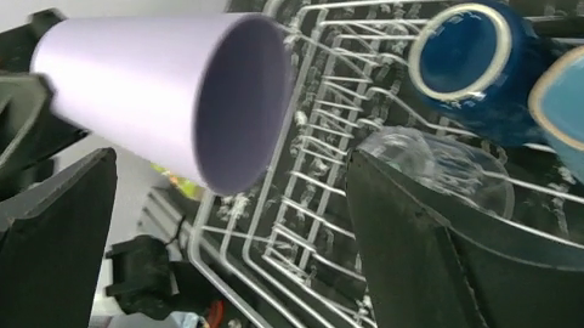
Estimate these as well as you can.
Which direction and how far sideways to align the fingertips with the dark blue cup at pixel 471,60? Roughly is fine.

16 centimetres to the right

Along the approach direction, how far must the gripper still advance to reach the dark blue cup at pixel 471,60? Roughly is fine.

around 14 centimetres

